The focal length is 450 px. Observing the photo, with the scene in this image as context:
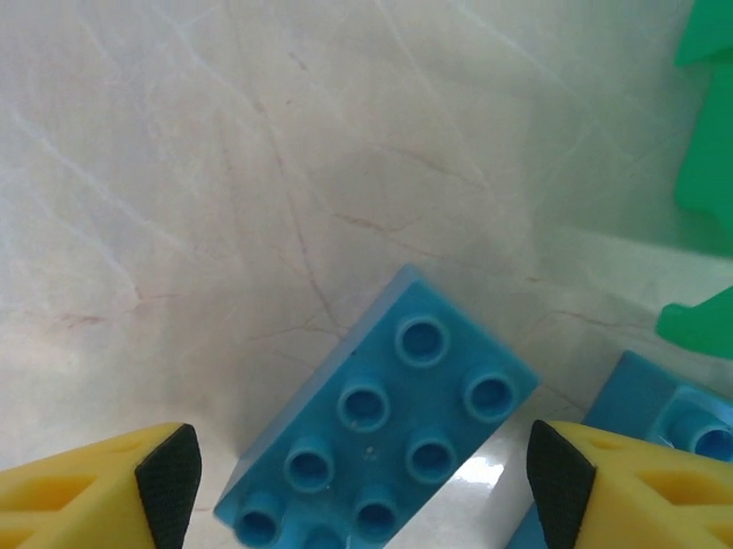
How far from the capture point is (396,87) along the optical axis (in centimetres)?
9.3

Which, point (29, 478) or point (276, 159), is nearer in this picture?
point (29, 478)

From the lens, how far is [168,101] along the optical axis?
0.10m

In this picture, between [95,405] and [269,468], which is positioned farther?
[95,405]

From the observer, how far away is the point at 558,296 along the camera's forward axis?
0.327ft

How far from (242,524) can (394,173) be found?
0.254ft

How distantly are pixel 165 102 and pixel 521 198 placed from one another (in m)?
0.08

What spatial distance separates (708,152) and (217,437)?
0.401 feet

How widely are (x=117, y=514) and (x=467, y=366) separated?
60 millimetres

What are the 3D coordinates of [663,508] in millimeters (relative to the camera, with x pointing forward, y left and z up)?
(58, -39, -30)

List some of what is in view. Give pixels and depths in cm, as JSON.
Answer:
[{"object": "blue lego", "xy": [378, 440], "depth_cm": 8.4}]

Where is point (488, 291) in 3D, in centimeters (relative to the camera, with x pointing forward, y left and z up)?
(10.0, -2.9, -0.3)

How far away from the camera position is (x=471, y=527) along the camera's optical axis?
0.11m

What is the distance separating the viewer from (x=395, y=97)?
0.307ft

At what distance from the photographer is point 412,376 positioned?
0.08 meters

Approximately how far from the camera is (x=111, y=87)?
0.311 feet

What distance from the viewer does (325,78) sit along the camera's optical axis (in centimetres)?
9.3
